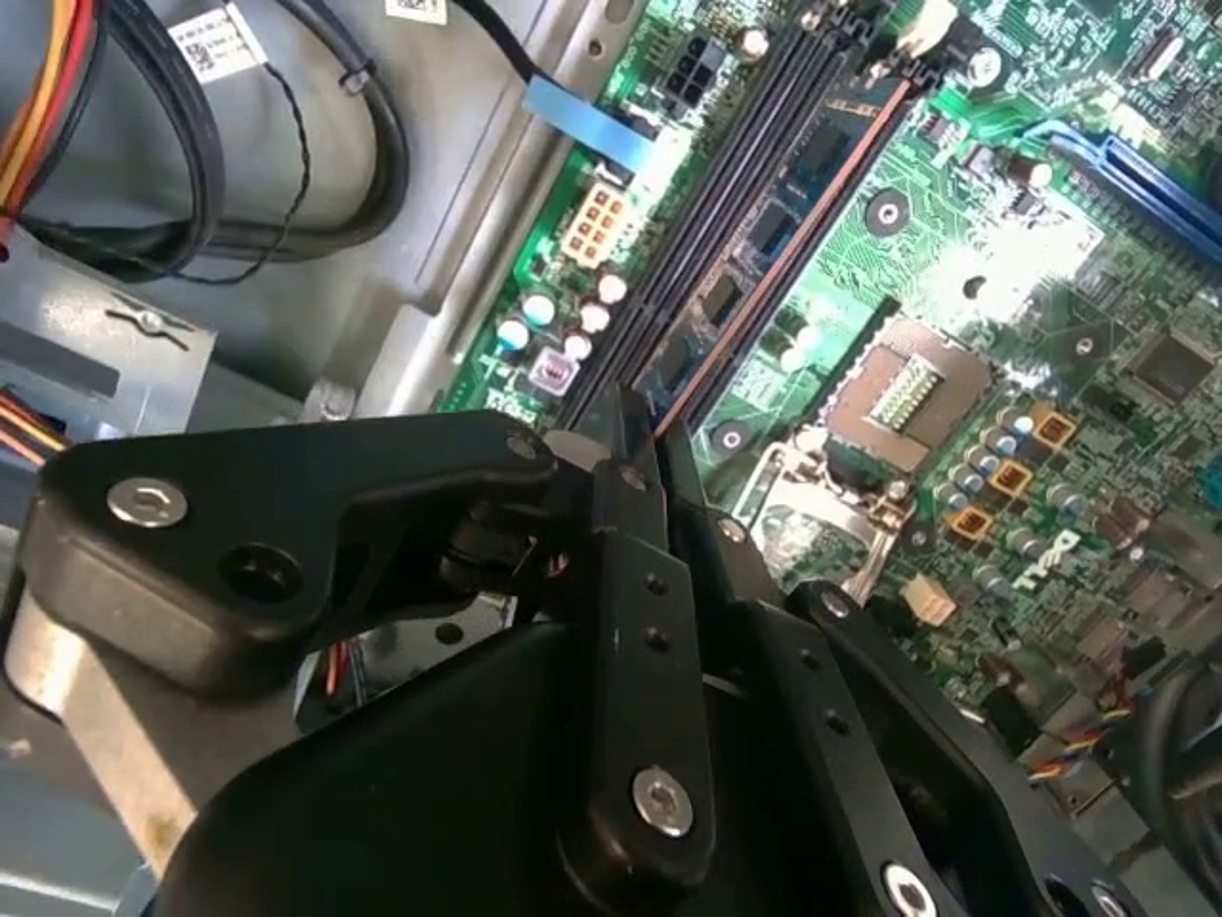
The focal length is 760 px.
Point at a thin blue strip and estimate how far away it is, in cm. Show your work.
Location: (548, 104)
Edge pixels: (527, 87), (646, 161)
Span in the image = sqrt((646 - 527)^2 + (161 - 87)^2) = 140 px
True span ≈ 3.2 cm
Distance from the camera = focal length * true span / span in the image = 760 * 3.2 / 140 = 17.4 cm
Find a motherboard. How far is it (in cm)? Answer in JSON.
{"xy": [905, 262], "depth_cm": 20.5}
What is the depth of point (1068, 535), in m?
0.248
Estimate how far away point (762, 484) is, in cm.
22.6
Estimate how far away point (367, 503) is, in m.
0.084
